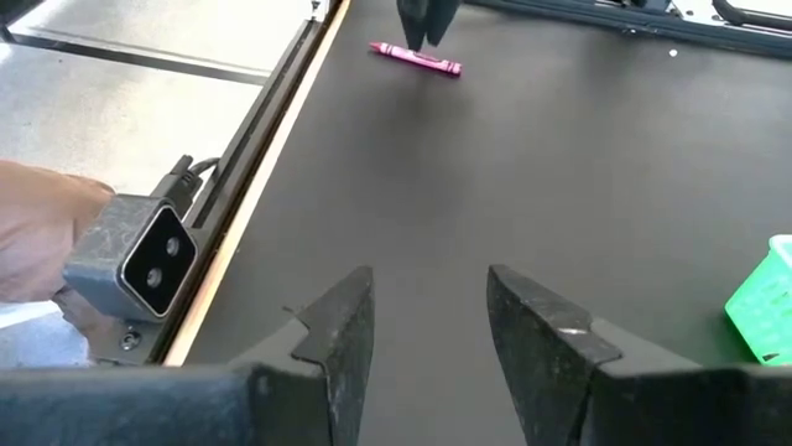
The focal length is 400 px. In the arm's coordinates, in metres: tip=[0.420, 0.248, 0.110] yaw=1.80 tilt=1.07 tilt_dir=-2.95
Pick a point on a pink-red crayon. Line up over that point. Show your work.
Pink-red crayon: at (449, 67)
Going straight down, the gripper lands at: (403, 410)
Gap right in the picture ~ 0.046 m
Gap up in the picture ~ 0.292 m
Picture right, in the arm's axes = (cos(yaw), sin(yaw)) = (cos(1.80), sin(1.80)) = (-0.227, 0.974)
Picture up, in the arm's axes = (-sin(yaw), cos(yaw)) = (-0.974, -0.227)
Move = gap right * picture right + gap up * picture up = 0.046 * (-0.227, 0.974) + 0.292 * (-0.974, -0.227) = (-0.295, -0.021) m
Goal = tip + move = (0.420, 0.248) + (-0.295, -0.021) = (0.125, 0.227) m
Length of the move = sqrt((-0.295)**2 + (-0.021)**2) = 0.296 m
Lined up already (within 0.02 m)? 0.296 >= 0.02, so no
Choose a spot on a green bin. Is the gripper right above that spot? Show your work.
Green bin: at (760, 302)
Going straight down, the gripper lands at: (403, 410)
Gap right in the picture ~ 0.193 m
Gap up in the picture ~ 0.051 m
Picture right, in the arm's axes = (cos(yaw), sin(yaw)) = (cos(1.80), sin(1.80)) = (-0.227, 0.974)
Picture up, in the arm's axes = (-sin(yaw), cos(yaw)) = (-0.974, -0.227)
Move = gap right * picture right + gap up * picture up = 0.193 * (-0.227, 0.974) + 0.051 * (-0.974, -0.227) = (-0.093, 0.176) m
Goal = tip + move = (0.420, 0.248) + (-0.093, 0.176) = (0.327, 0.424) m
Length of the move = sqrt((-0.093)**2 + 0.176**2) = 0.199 m
Lined up (within 0.02 m)? 0.199 >= 0.02, so no
